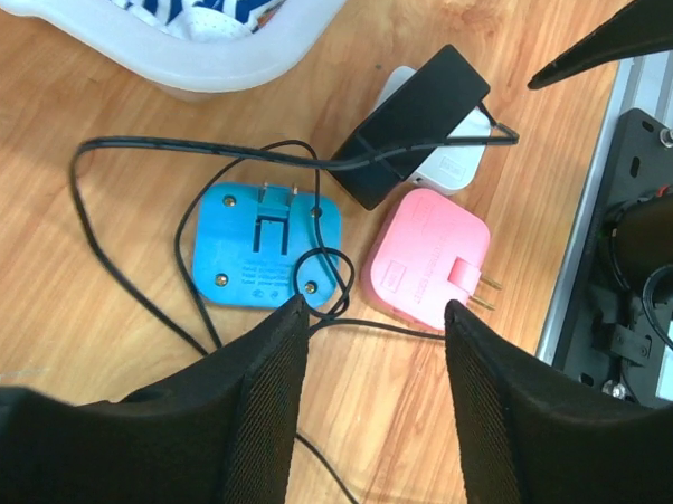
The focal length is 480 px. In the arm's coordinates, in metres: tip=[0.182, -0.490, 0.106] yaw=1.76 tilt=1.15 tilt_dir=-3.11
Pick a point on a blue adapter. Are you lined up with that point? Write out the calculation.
Blue adapter: at (230, 245)
Going straight down, the gripper lands at: (312, 326)
Error right in the image ~ -0.042 m
Error up in the image ~ 0.031 m
Image right, in the arm's axes = (cos(yaw), sin(yaw)) = (cos(1.76), sin(1.76)) = (-0.188, 0.982)
Image up, in the arm's axes = (-sin(yaw), cos(yaw)) = (-0.982, -0.188)
Move = error right * image right + error up * image up = -0.042 * (-0.188, 0.982) + 0.031 * (-0.982, -0.188) = (-0.023, -0.047) m
Goal = tip + move = (0.182, -0.490) + (-0.023, -0.047) = (0.159, -0.537) m
Distance to move = sqrt((-0.023)**2 + (-0.047)**2) = 0.052 m
Lined up (within 0.02 m)? 0.052 >= 0.02, so no
